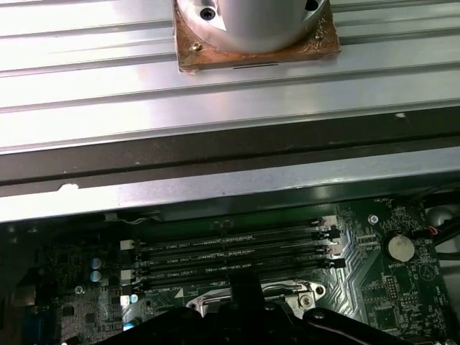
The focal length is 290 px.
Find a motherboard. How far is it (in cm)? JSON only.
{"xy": [356, 259], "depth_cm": 21.6}
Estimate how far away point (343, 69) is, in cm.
27.9
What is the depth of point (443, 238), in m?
0.23
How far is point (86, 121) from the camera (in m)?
0.26
